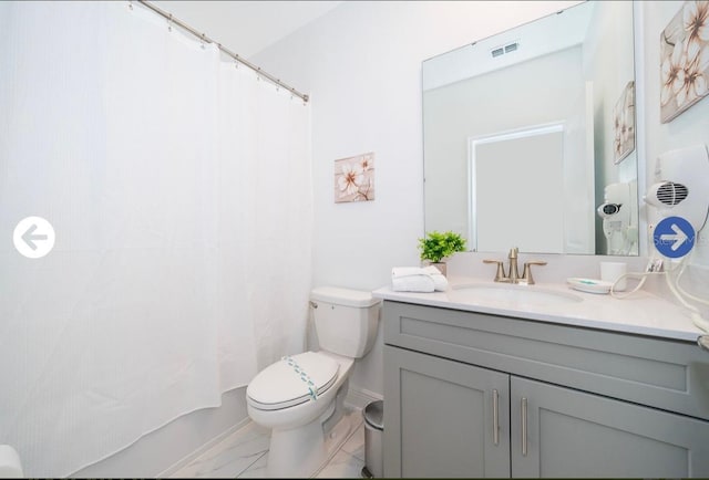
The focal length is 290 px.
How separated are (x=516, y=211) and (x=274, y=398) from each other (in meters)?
1.30

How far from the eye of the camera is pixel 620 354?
71cm

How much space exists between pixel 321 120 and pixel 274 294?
1.15 metres

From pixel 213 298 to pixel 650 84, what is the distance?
1.91m

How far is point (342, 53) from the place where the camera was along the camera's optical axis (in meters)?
1.77

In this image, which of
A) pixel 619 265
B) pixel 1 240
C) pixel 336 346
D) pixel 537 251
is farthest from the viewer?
pixel 336 346

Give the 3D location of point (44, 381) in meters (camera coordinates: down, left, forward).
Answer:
(0.44, 0.96, 0.89)

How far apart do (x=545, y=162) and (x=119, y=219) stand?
5.68ft

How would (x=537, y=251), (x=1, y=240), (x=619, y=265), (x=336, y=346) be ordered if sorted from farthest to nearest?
1. (x=336, y=346)
2. (x=537, y=251)
3. (x=619, y=265)
4. (x=1, y=240)

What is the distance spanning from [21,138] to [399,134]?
1465 mm

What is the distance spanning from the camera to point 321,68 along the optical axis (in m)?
1.87

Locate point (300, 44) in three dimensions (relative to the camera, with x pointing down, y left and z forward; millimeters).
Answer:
(-1334, 367, 1962)

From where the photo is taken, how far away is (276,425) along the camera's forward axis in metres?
1.09

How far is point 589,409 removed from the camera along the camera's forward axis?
0.74 metres

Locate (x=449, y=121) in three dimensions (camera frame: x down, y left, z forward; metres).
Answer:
(-0.60, -0.48, 1.45)

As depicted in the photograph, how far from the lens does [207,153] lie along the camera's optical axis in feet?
4.28

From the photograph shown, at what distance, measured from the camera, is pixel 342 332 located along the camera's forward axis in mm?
1526

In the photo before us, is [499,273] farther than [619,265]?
Yes

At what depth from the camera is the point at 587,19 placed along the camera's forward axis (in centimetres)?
117

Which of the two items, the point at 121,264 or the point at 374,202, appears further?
the point at 374,202

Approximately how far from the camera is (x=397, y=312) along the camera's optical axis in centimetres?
107

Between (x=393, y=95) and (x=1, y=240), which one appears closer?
(x=1, y=240)

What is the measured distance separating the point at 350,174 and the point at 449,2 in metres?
0.97
